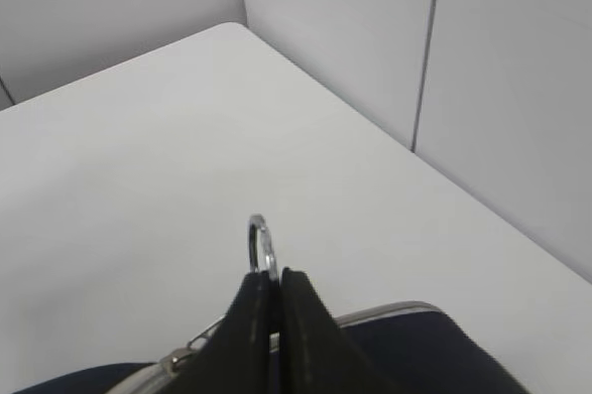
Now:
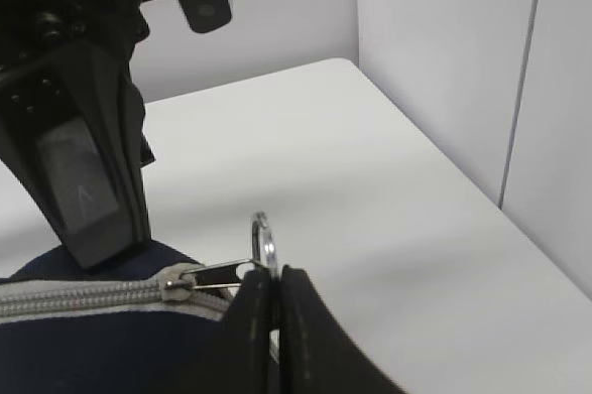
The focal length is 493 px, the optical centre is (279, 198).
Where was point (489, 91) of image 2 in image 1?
[395, 52]
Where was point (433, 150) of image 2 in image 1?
[346, 108]
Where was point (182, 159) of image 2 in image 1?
[102, 155]
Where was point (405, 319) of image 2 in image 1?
[369, 267]
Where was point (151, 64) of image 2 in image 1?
[30, 54]
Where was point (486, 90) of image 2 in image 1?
[392, 51]
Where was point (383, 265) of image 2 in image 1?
[336, 224]
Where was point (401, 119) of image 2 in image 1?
[309, 80]
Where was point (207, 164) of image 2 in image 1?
[132, 156]
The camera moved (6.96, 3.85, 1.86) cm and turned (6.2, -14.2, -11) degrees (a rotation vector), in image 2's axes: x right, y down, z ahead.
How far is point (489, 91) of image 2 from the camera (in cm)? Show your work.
Same point in image 1: (395, 52)
Lens distortion: small
Corrected for the turn = (395, 52) rotated by (-6.2, 14.2, 11) degrees = (553, 135)
Shift in x = 553 - 489 = 64 px
Pixels from centre = 553 - 279 = 274 px
Depth = (focal length * move right - pixels from centre * move ahead) / shift = (493 * 6.96 - 274 * 1.86) / 64 = (3431.28 - 509.64) / 64 = 2921.64 / 64 = 45.7 cm
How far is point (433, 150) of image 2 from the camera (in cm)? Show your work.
Same point in image 1: (346, 108)
Lens distortion: small
Corrected for the turn = (346, 108) rotated by (-6.2, 14.2, 11) degrees = (487, 185)
Shift in x = 487 - 433 = 54 px
Pixels from centre = 487 - 279 = 208 px
Depth = (focal length * move right - pixels from centre * move ahead) / shift = (493 * 6.96 - 208 * 1.86) / 54 = (3431.28 - 386.88) / 54 = 3044.4 / 54 = 56.4 cm
